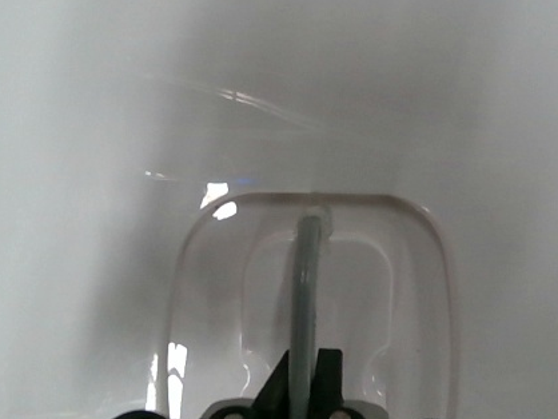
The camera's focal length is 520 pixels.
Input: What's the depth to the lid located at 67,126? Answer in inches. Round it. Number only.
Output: 7
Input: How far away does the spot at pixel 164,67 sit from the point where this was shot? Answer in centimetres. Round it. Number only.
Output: 17
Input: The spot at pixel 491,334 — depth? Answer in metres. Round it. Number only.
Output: 0.18
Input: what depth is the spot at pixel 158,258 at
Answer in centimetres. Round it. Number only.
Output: 19
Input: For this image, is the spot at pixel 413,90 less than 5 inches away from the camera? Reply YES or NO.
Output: NO
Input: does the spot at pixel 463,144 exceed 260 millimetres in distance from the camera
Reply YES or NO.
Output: NO
